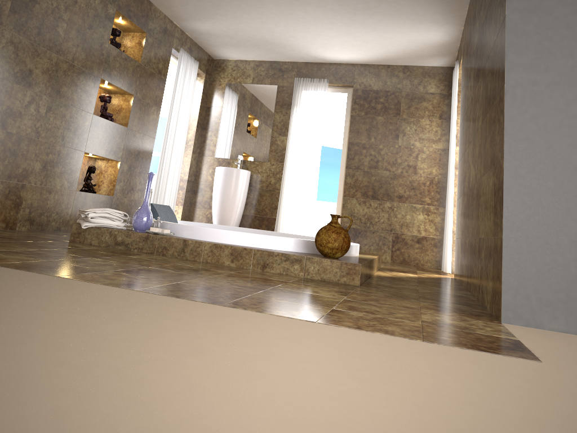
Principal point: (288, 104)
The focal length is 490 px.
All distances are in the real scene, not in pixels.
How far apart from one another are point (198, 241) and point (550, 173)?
6.82 ft

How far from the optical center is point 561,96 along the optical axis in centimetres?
225

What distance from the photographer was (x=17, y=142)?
12.2 ft

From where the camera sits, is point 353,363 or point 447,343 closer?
point 353,363

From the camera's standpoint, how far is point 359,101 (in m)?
6.43

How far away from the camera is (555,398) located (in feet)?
3.49

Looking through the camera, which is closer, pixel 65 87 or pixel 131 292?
pixel 131 292

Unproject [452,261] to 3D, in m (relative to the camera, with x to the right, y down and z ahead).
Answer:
(1.85, 1.77, 5.48)

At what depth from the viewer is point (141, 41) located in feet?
17.6

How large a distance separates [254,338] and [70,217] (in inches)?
142

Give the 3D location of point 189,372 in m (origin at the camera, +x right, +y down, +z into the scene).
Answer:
(-0.19, 0.51, 0.93)

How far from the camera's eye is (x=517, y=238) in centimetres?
214

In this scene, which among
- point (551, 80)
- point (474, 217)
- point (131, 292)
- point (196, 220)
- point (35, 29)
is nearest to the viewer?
point (131, 292)

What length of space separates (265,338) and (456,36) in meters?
4.69

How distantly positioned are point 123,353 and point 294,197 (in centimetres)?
535

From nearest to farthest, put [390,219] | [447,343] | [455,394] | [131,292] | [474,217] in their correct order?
1. [455,394]
2. [447,343]
3. [131,292]
4. [474,217]
5. [390,219]

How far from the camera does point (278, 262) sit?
298 centimetres

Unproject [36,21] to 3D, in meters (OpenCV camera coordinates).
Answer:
(-1.99, -0.66, 3.84)

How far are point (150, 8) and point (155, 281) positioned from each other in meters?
3.96

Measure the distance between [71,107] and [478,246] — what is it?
11.3 ft

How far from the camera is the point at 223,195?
6085 mm

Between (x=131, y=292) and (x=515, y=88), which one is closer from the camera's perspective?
(x=131, y=292)

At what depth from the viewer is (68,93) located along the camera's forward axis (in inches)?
167
